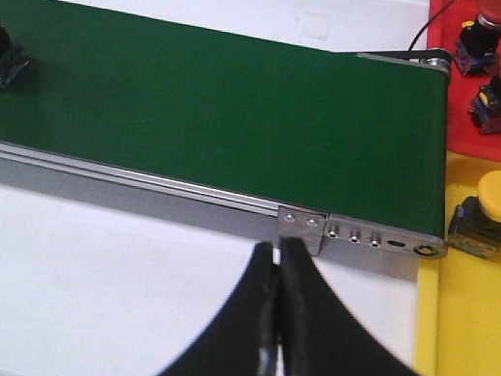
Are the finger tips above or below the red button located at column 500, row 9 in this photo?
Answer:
below
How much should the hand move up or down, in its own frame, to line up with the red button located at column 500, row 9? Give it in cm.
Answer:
3.7 centimetres up
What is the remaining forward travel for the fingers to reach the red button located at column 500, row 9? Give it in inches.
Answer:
13.4 inches
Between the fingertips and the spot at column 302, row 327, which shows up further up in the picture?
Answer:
the fingertips
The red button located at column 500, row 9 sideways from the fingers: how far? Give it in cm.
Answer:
19.2 centimetres to the right
